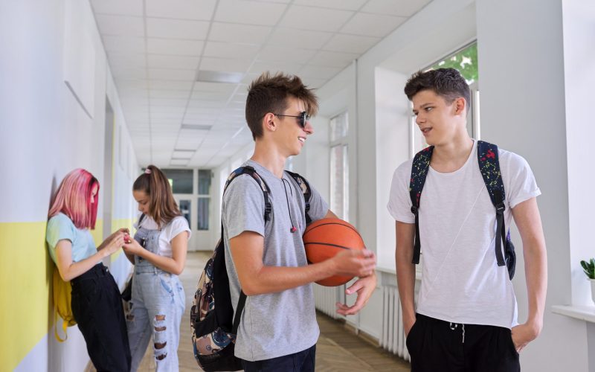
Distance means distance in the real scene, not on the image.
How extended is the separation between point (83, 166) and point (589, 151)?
374 cm

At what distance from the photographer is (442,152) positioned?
6.82 ft

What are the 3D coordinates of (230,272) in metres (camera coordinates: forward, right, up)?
(1.68, -0.22, -0.29)

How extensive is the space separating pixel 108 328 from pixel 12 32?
1586 millimetres

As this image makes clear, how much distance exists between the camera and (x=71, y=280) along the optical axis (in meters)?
2.75

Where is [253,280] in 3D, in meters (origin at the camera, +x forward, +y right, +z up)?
(1.49, -0.13, -0.28)

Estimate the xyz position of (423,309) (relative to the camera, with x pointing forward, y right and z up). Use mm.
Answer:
(2012, 502, -490)

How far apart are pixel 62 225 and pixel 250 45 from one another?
11.7ft

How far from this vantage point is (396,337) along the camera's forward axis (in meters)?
5.03

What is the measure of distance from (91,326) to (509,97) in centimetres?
301

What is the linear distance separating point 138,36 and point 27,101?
334 cm

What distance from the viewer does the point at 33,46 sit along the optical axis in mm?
2389

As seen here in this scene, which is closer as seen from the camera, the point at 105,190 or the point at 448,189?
the point at 448,189

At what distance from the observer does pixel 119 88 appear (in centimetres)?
763

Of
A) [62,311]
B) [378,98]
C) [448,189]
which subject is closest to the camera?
[448,189]

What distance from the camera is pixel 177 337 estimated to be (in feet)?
11.0

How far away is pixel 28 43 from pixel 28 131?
0.39m

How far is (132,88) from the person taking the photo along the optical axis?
766 cm

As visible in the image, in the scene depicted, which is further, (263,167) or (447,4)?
(447,4)

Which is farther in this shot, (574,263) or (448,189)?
(574,263)

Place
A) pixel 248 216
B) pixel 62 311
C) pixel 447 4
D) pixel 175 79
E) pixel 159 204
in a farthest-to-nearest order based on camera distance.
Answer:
1. pixel 175 79
2. pixel 447 4
3. pixel 159 204
4. pixel 62 311
5. pixel 248 216

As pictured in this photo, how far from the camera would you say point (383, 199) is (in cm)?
574

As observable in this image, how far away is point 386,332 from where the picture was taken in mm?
5270
